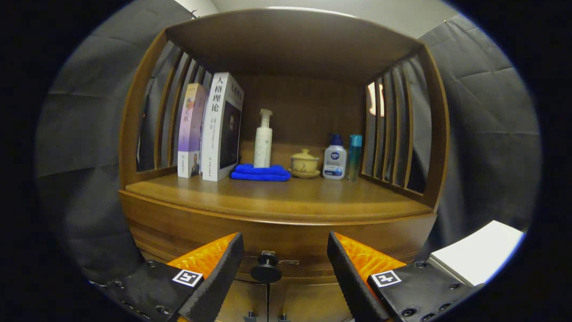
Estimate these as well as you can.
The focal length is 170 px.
Who's closer to the camera, the spot at pixel (371, 204) or the folded blue cloth located at (260, 172)? Answer in a sentence.
Answer: In the depth comparison of the spot at pixel (371, 204) and the folded blue cloth located at (260, 172), the closer one is the spot at pixel (371, 204).
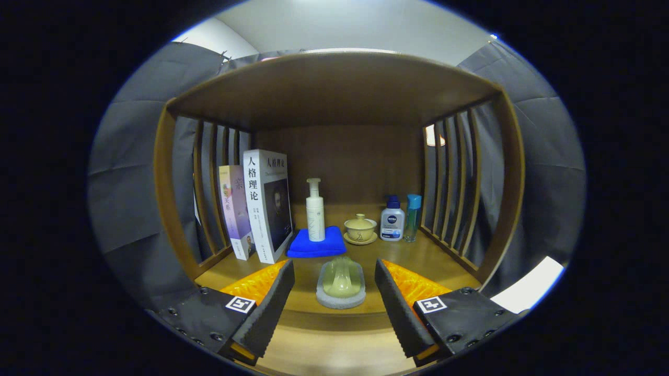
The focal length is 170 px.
Who's closer to the camera, the white pump bottle located at (315, 211) or the spot at pixel (347, 184)? Answer in a sentence.
Answer: In the depth comparison of the white pump bottle located at (315, 211) and the spot at pixel (347, 184), the closer one is the white pump bottle located at (315, 211).
